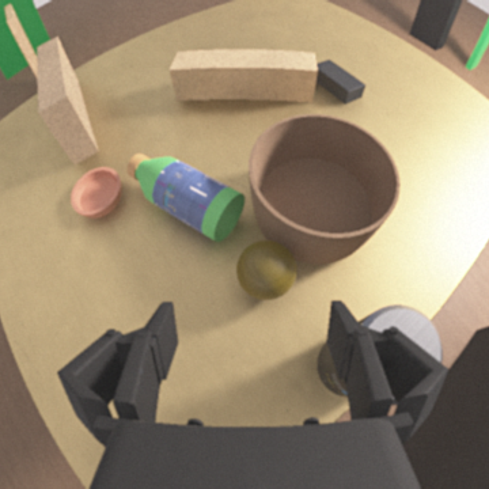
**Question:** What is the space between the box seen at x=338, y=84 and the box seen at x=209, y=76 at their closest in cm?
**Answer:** 1.0

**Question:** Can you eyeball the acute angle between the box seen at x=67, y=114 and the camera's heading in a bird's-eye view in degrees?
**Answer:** 25

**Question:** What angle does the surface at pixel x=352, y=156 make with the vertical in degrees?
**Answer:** 4

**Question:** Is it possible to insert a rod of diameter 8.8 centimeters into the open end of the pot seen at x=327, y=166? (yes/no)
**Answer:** yes

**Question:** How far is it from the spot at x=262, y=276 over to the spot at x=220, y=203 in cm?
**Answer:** 8.2

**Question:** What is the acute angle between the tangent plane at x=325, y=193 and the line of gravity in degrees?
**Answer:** 90

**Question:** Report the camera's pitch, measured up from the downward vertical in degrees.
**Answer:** 24

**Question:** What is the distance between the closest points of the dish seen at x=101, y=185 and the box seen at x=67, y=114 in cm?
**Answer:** 4.5

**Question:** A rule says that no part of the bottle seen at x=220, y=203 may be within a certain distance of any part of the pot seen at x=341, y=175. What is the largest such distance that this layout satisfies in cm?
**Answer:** 0.7

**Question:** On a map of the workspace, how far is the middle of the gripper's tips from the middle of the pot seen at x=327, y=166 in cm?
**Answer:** 17.1

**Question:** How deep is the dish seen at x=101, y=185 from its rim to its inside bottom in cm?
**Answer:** 1.2

